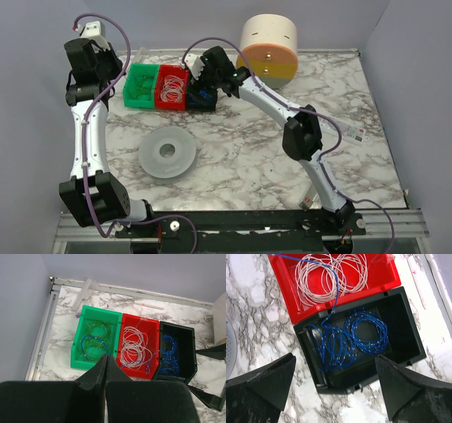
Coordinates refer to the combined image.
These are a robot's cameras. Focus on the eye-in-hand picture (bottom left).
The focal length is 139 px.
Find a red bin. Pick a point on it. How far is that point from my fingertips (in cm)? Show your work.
Where the fingertips would meet: pixel (107, 357), depth ≈ 14.9 cm
Red bin: pixel (152, 324), depth ≈ 44.1 cm
Ahead = object depth − fingertip depth = 44.1 − 14.9 = 29.2 cm
Right of the fingertips ≈ 13.0 cm
Down from the fingertips ≈ -6.9 cm
Straight-line distance = √(ahead² + right² + down²) = √(29.2² + 13.0² + (-6.9)²) = 32.7 cm
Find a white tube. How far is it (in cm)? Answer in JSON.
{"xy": [148, 305], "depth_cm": 53.9}
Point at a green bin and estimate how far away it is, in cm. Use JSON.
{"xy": [102, 315], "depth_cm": 42.7}
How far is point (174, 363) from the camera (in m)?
0.476
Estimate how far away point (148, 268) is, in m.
0.469
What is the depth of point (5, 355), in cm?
31.9
